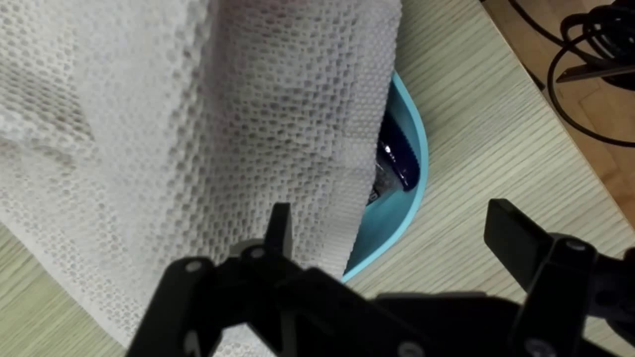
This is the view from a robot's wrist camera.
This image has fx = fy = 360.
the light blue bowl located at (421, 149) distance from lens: 181 mm
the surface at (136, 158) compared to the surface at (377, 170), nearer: the surface at (136, 158)
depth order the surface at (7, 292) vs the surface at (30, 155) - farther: the surface at (7, 292)
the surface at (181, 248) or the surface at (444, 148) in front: the surface at (181, 248)
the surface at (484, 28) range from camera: 197 mm
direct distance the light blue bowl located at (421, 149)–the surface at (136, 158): 127 mm
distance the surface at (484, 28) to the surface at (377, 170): 97 mm
